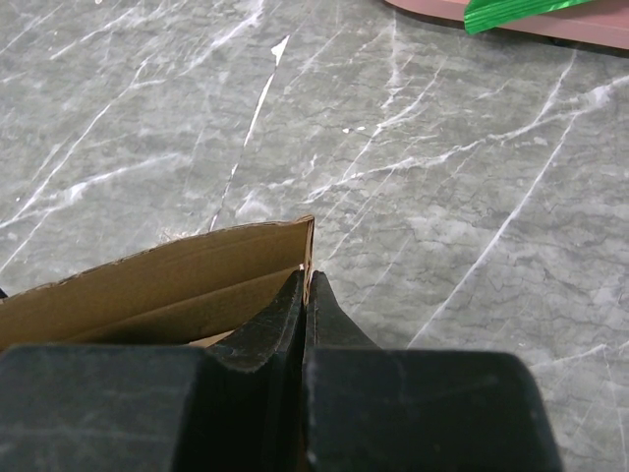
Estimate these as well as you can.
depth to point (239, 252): 5.7 inches
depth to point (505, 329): 9.1 inches
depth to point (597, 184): 9.8 inches
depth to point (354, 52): 11.6 inches
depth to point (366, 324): 9.5 inches
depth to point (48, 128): 12.0 inches
